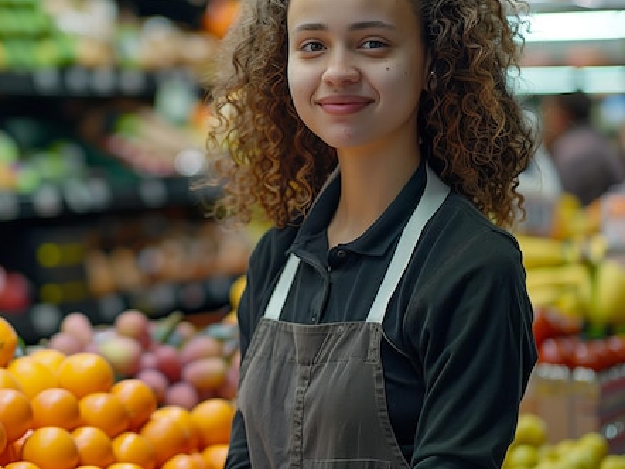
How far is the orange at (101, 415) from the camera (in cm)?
194.3
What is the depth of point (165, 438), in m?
2.03
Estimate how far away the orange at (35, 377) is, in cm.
198.6
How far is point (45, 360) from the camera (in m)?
2.13
